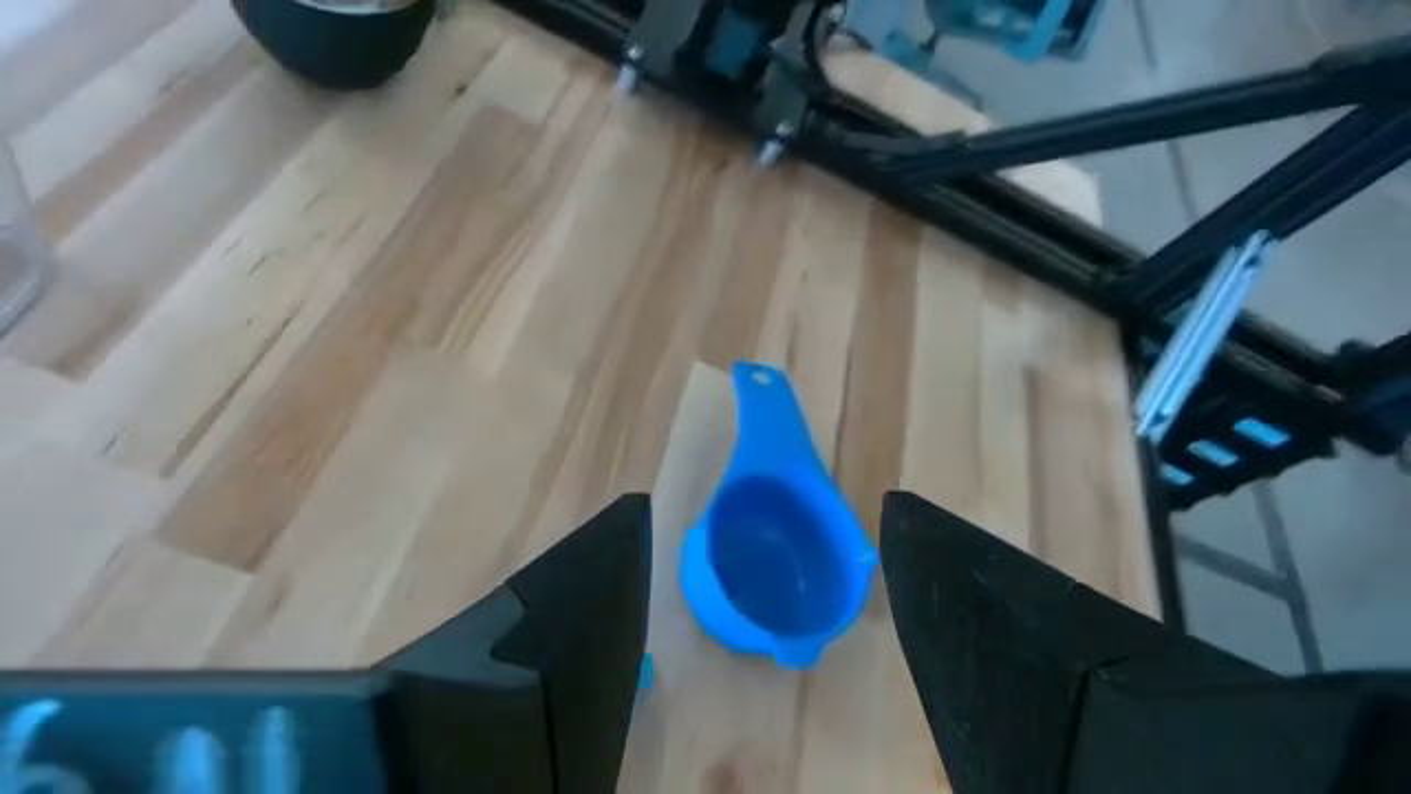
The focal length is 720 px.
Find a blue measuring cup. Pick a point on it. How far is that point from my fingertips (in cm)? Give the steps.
Where the fingertips would meet: pixel (776, 528), depth ≈ 11.0 cm
Blue measuring cup: pixel (777, 552), depth ≈ 32.9 cm
Forward = object depth - fingertip depth = 32.9 - 11.0 = 21.9 cm
Right of the fingertips ≈ 2.0 cm
Down from the fingertips ≈ 4.9 cm
Distance = √(forward² + right² + down²) = √(21.9² + 2.0² + 4.9²) = 22.5 cm
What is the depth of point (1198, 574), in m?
1.79
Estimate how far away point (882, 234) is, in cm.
50.2
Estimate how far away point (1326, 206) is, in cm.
45.4
